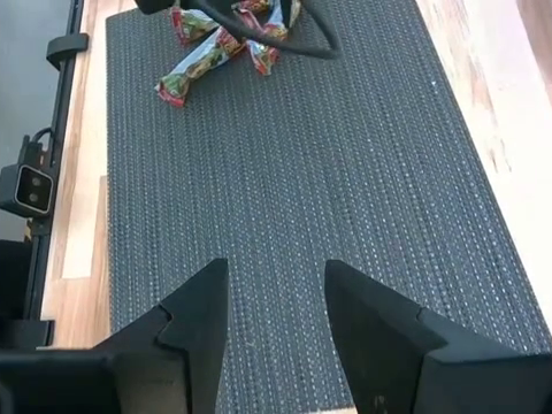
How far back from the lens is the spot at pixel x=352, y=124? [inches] 14.6
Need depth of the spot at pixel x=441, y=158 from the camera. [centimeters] 34.7
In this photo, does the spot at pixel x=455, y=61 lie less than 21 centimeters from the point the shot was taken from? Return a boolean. False
